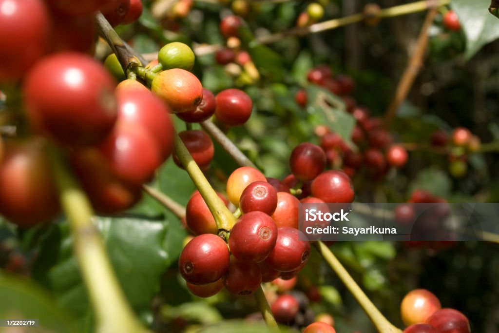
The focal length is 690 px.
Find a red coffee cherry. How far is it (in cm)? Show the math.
Location: (70, 99)
Endpoints: (36, 65), (106, 134)
Apparent span = √((106 - 36)² + (134 - 65)²) = 98 px
Physical span ≈ 1.5 cm
Depth = focal length · physical span / apparent span = 690 · 1.5 / 98 = 10.6 cm
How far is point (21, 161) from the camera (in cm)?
10.8
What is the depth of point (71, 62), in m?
0.106
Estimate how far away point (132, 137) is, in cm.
11.0
